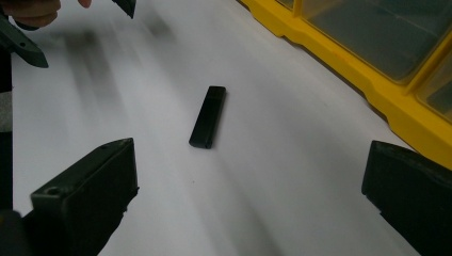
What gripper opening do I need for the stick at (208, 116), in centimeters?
Approximately 1.8 cm.
